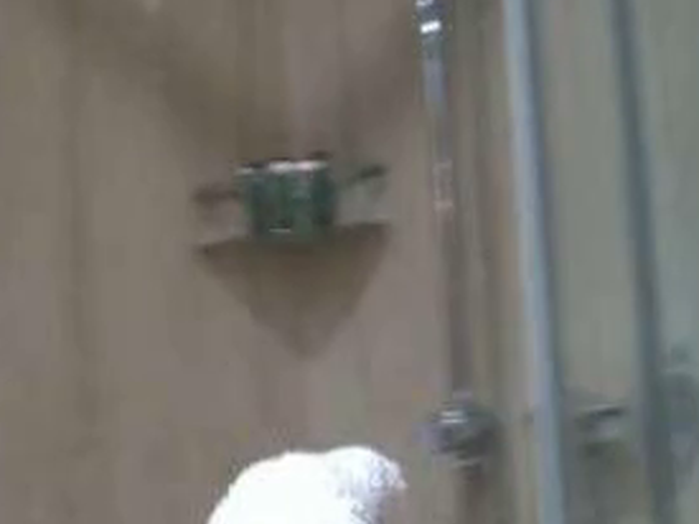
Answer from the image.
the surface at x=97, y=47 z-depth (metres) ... 1.23
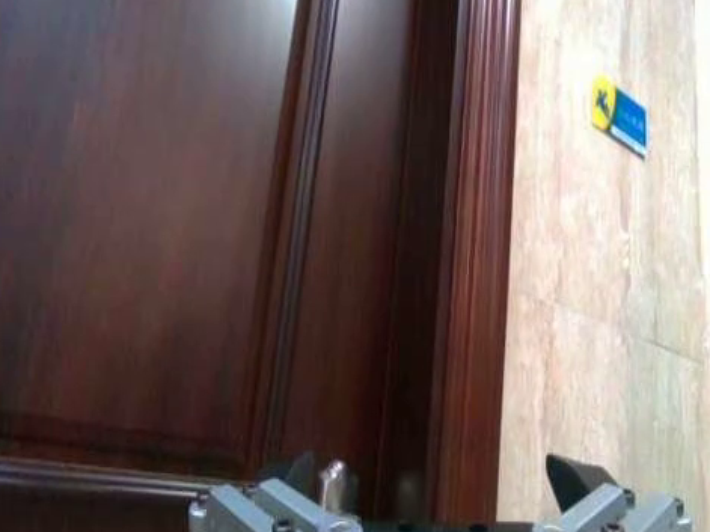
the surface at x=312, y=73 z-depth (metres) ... 0.58
